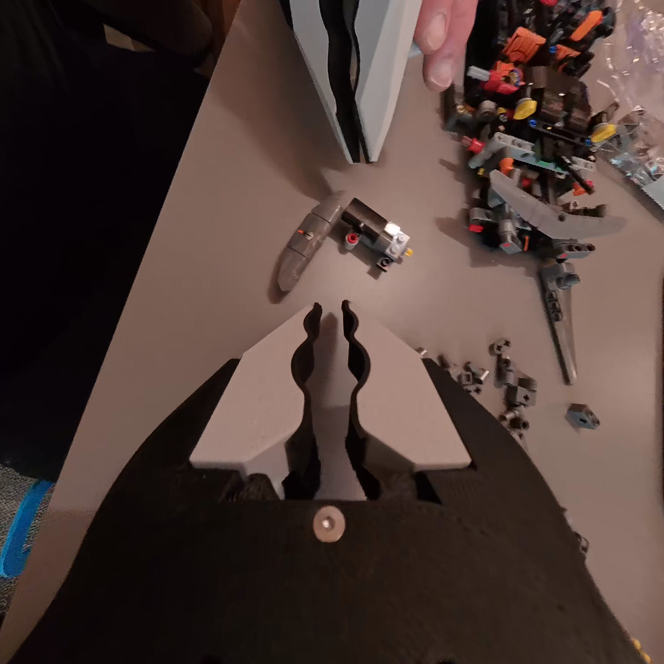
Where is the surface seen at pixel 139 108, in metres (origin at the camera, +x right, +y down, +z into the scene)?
(-0.186, -0.216, 0.269)

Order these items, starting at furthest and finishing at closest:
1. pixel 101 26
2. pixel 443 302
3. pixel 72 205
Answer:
pixel 101 26 > pixel 72 205 > pixel 443 302

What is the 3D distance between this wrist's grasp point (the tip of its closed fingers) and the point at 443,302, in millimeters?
79

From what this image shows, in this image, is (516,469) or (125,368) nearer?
(516,469)

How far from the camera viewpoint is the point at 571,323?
0.677 feet

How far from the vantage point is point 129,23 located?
0.303m

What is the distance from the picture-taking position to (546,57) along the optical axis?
7.51 inches

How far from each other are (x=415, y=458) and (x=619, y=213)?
0.319m

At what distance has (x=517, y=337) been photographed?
0.196 metres

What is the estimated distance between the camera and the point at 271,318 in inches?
6.03

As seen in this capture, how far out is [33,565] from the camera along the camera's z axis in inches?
4.48

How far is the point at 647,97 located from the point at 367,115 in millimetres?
321

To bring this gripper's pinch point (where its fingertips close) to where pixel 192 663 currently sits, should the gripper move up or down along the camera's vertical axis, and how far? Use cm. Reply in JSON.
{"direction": "down", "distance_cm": 5.8}

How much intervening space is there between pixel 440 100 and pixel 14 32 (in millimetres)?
270

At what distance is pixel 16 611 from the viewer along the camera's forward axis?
111 mm

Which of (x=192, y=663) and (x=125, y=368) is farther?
(x=125, y=368)

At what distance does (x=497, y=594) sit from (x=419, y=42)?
0.196 metres

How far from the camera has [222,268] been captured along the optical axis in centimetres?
15.0

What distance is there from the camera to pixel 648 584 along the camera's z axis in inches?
7.75

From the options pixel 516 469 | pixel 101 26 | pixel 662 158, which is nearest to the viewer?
pixel 516 469

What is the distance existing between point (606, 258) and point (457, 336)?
165 mm

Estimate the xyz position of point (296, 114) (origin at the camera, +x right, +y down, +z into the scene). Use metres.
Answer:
(-0.022, -0.135, 0.173)

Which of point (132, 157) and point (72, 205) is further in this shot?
point (132, 157)

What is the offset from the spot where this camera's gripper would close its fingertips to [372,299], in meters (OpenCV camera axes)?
(0.025, -0.005, 0.018)

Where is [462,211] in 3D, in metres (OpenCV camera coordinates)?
(0.093, -0.085, 0.198)

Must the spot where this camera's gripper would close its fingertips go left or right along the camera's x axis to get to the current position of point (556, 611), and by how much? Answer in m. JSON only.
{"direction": "right", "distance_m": 0.032}

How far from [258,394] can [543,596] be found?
0.069 m
